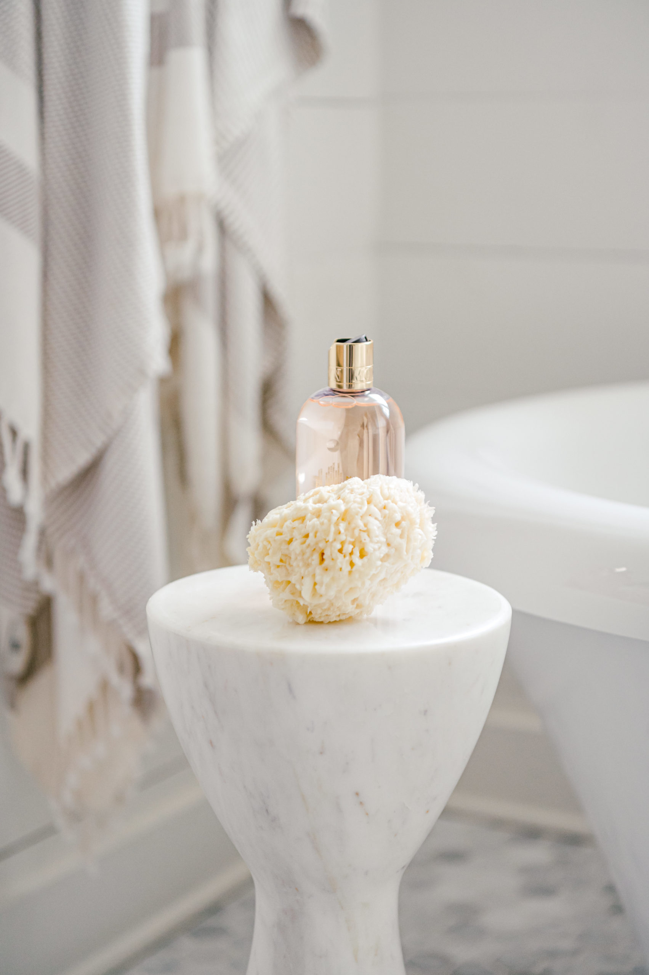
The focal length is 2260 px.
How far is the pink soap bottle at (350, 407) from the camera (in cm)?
137.7
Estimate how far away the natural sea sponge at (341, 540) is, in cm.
131.0
